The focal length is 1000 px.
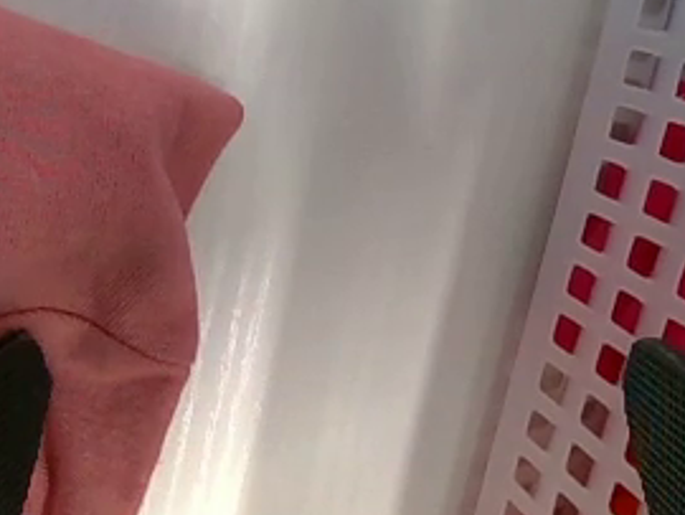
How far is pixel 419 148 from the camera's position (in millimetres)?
184

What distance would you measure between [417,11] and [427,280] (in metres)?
0.053

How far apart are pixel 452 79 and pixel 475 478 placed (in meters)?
0.094

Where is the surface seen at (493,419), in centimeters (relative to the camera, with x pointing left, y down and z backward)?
(-3.4, 3.6, -22.3)

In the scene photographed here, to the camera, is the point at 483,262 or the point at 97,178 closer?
the point at 97,178

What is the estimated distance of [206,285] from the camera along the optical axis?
16.7 cm

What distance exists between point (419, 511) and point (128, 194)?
4.48 inches

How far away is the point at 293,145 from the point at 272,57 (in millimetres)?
16

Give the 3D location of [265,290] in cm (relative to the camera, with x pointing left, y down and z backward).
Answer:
(1.3, 0.6, -17.4)

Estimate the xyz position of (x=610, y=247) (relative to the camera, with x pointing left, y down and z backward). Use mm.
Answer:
(-50, -2, -184)

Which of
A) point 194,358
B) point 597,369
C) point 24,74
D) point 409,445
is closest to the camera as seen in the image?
point 24,74

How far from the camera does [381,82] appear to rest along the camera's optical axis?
0.174 metres

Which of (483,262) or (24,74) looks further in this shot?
(483,262)

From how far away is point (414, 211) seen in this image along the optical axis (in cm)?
18.9

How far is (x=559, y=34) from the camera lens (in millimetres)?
195

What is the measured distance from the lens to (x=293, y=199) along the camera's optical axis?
6.73 inches

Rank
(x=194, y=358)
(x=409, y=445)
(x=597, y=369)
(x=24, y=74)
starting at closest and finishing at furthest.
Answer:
(x=24, y=74)
(x=194, y=358)
(x=597, y=369)
(x=409, y=445)

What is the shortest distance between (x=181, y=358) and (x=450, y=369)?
0.074 meters

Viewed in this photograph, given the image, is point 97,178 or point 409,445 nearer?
point 97,178

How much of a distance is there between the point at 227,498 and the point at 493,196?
78 mm

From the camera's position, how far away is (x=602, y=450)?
0.182 m

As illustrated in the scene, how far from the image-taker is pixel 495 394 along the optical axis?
0.724ft

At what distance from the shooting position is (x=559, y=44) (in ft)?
0.644
